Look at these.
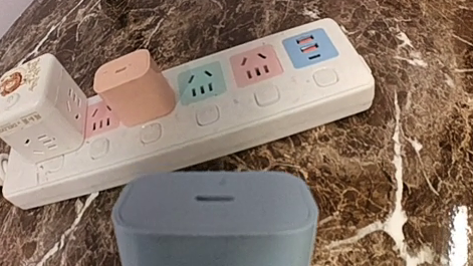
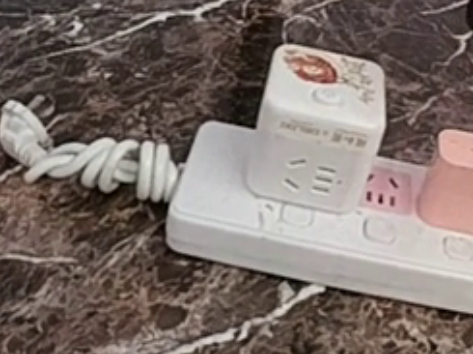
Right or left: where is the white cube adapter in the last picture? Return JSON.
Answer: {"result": "right"}
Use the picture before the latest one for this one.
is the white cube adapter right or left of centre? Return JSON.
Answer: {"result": "left"}
